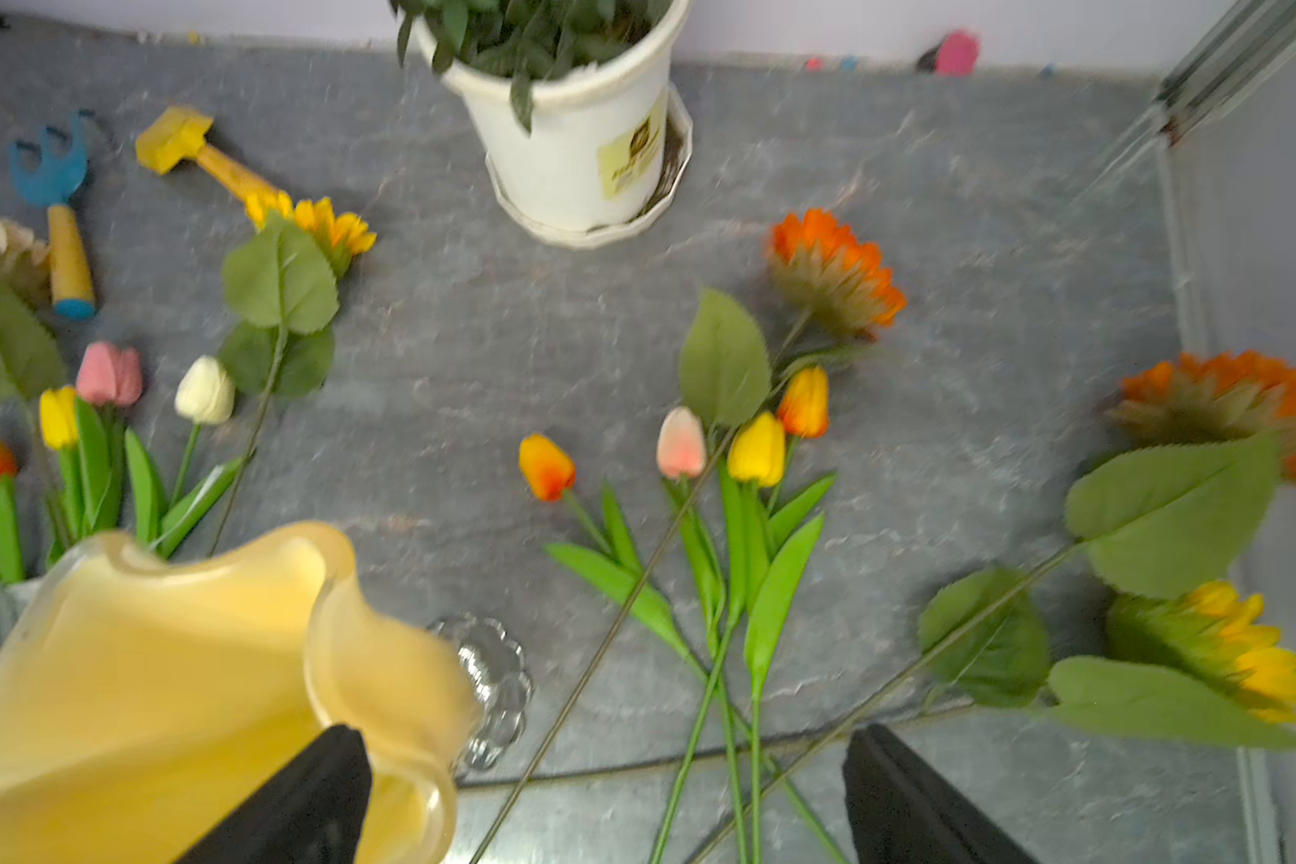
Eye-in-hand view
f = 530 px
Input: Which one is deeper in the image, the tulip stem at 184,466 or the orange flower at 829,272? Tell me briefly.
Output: The tulip stem is the more distant one.
